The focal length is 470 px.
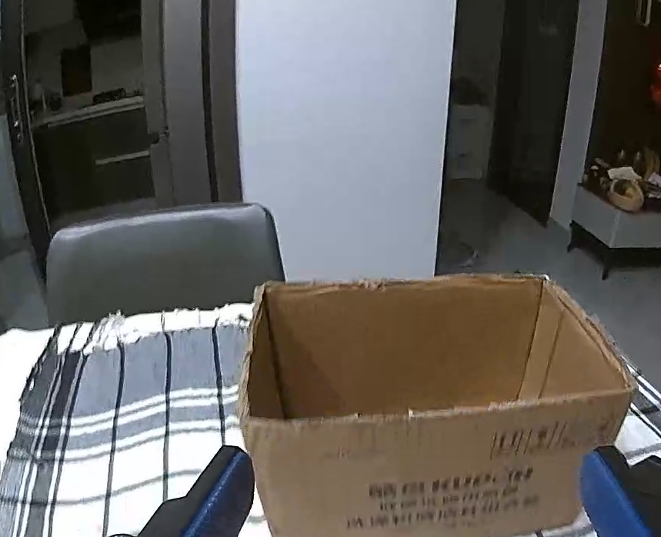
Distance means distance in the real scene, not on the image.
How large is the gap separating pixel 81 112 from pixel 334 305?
129.46 inches

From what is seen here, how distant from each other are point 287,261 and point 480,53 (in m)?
2.64

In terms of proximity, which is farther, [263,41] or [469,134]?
[469,134]

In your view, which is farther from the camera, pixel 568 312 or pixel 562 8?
pixel 562 8

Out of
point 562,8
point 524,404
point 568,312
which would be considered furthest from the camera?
point 562,8

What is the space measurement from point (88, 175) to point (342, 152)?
253.8 cm

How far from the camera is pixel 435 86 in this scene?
1.26m

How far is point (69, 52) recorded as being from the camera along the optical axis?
2.98 metres

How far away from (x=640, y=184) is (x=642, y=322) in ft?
2.39

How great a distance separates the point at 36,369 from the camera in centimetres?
51.6

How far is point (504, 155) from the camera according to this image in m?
3.21

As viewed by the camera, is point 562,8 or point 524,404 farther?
point 562,8

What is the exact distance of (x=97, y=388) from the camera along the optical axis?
0.48 metres

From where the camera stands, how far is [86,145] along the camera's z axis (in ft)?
9.80

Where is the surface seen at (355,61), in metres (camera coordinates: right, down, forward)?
(0.050, -0.565, 1.207)

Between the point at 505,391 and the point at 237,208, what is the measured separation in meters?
0.44

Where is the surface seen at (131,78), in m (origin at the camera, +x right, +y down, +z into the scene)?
(-1.508, -1.417, 3.094)

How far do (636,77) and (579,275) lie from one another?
1.14m

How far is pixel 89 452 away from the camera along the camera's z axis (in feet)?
1.31

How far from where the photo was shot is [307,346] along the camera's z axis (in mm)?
378

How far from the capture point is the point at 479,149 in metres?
3.38

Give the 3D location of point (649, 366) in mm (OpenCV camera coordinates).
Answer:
(1213, 356, 1487)

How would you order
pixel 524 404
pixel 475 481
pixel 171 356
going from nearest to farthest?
pixel 524 404 < pixel 475 481 < pixel 171 356
